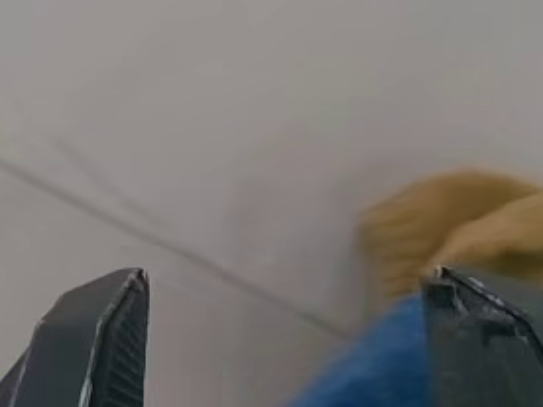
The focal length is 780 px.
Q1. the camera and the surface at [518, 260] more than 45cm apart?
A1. no

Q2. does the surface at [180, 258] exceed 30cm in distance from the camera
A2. no

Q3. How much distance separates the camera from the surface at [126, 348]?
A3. 8.1cm

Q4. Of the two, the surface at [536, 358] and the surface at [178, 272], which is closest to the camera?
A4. the surface at [536, 358]

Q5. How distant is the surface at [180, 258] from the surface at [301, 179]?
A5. 4.5cm

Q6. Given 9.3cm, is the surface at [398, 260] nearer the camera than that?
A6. no

